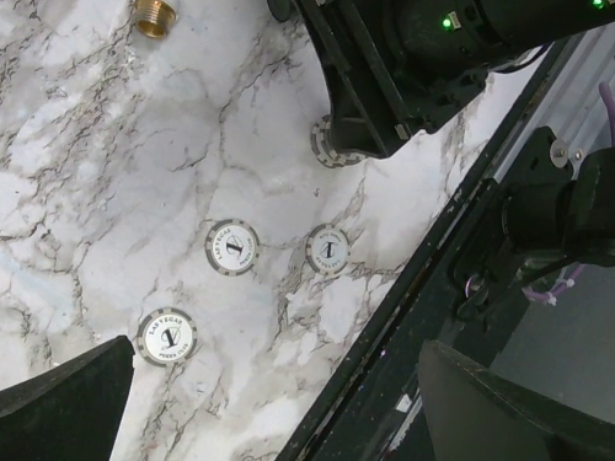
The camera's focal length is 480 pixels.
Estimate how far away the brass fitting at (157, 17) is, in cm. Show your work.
True span ≈ 2.4 cm
Opposite edges: (135, 17), (176, 17)
Span in the image = 176 - 135 = 41 px
Distance = focal length * true span / span in the image = 480 * 2.4 / 41 = 28.1 cm
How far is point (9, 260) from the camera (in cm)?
27.7
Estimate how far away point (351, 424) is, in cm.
40.9
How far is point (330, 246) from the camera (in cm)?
37.9
